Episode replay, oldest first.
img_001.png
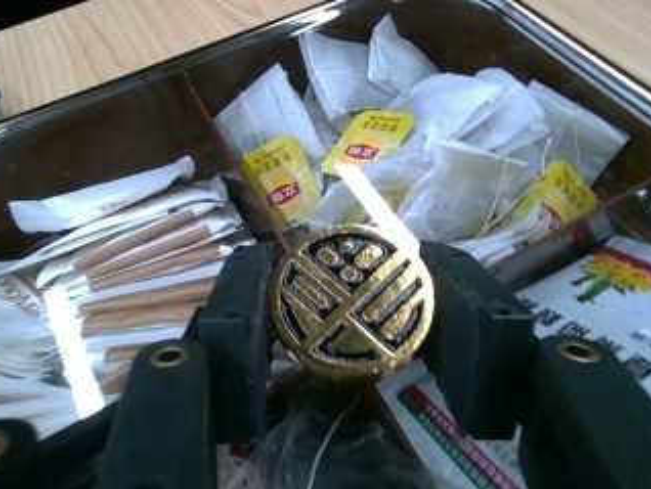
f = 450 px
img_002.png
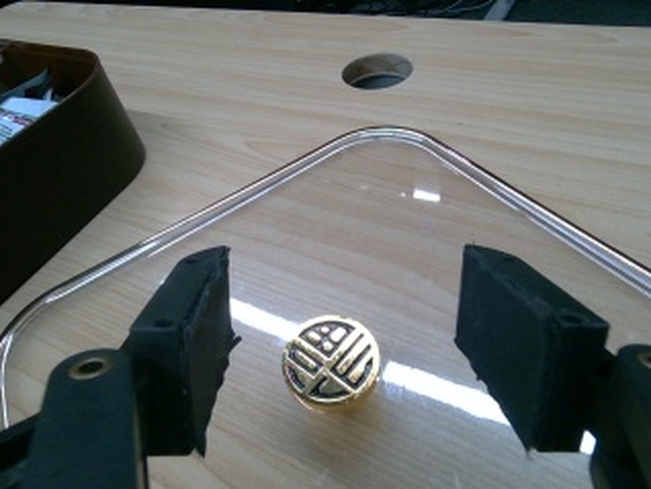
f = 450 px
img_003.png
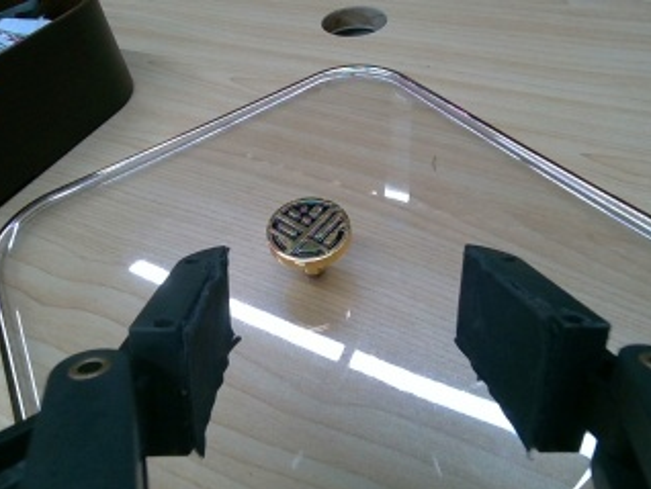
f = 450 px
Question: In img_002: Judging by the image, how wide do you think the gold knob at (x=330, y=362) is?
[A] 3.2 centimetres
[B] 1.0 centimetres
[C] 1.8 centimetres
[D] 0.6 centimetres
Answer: A

